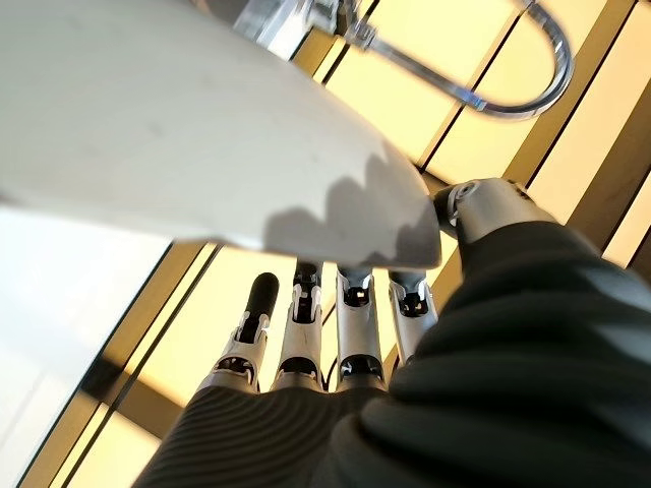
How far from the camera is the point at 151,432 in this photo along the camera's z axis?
518mm
